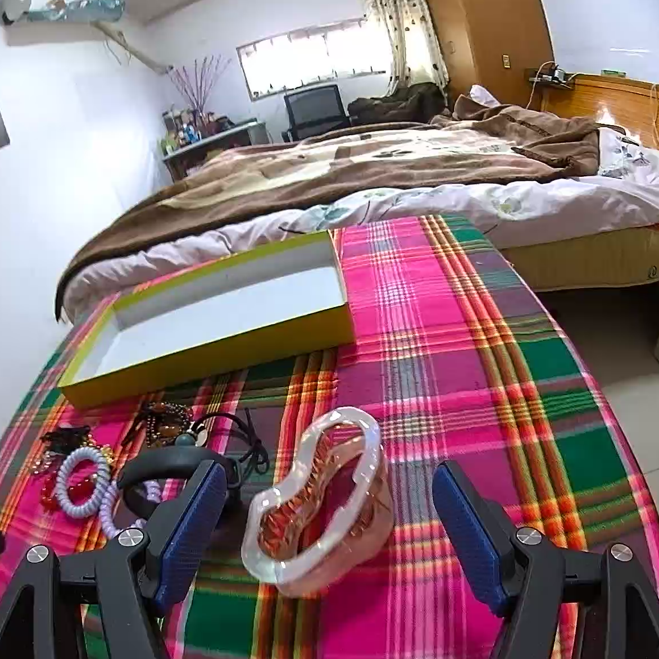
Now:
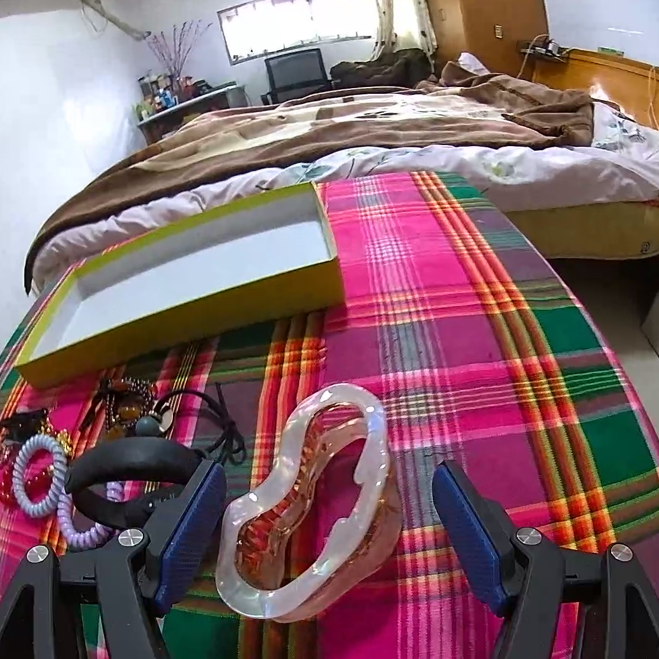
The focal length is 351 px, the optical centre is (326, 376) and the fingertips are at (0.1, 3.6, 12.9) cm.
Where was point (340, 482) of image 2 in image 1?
[345, 488]
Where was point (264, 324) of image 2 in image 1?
[285, 360]
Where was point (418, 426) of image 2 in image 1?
[412, 443]
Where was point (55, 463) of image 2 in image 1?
[99, 471]
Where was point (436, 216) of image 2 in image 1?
[439, 260]
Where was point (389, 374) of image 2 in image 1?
[389, 401]
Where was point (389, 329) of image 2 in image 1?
[392, 363]
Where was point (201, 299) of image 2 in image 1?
[230, 337]
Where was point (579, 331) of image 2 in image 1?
[561, 360]
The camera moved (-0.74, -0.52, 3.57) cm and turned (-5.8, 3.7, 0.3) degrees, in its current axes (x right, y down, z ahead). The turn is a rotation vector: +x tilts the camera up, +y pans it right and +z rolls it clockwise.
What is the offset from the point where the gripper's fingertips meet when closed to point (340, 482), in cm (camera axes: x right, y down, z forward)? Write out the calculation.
Match in image 1: (345, 488)
Lens distortion: small
With the camera's turn undone = (345, 488) rotated by (5.8, -3.7, -0.3) degrees = (323, 450)
Shift in y = 450 - 482 = -32 px
Pixels from centre = 450 - 376 = 74 px
Depth = (focal length × move down - pixels from centre × move ahead) / shift = (351 × (-0.52) - 74 × 3.57) / (-32) = (-182.52 - 264.18) / (-32) = -446.7 / (-32) = 14.0 cm
Right of the camera ≈ 0.6 cm
Down from the camera ≈ 4.4 cm
From the fingertips = (right, down, depth) - fingertips = (0.6, 4.4, 14.0) - (0.1, 3.6, 12.9) = (0.5, 0.8, 1.1) cm
Between the fingers? maybe
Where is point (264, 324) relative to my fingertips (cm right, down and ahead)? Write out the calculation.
Match in image 1: (285, 360)
Lens distortion: small
With the camera's turn undone = (285, 360) rotated by (5.8, -3.7, -0.3) degrees = (261, 324)
Shift in x = 261 - 264 = -3 px, too small to triangulate
Estimated depth ≈ 21.9 cm
Right of the camera = (x - centre x) × depth / focal length = (264 - 326) × 21.9 / 351 = -3.9 cm
Down from the camera = (y - centre y) × depth / focal length = (324 - 376) × 21.9 / 351 = -3.2 cm
From the fingertips = (right, down, depth) - fingertips = (-3.9, -3.2, 21.9) - (0.1, 3.6, 12.9) = (-4.0, -6.8, 9.0) cm
Between the fingers? no
